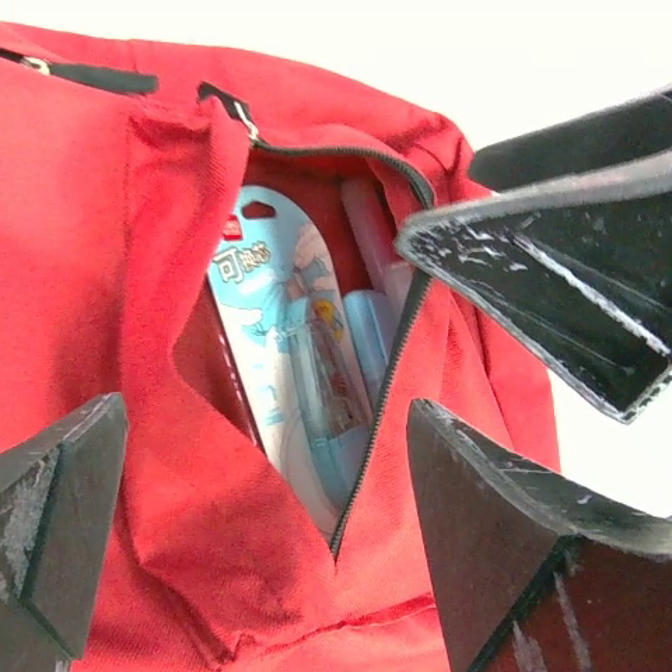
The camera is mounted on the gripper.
A person stands opposite the camera, facing it. Is 'reach left from the black zipper near x=237, y=108' the right advice for getting the partly zipper near x=114, y=80?
Answer: No
If the picture were rotated 90 degrees clockwise, would the black zipper near x=237, y=108 appear above or below the partly zipper near x=114, y=80?
Answer: Below
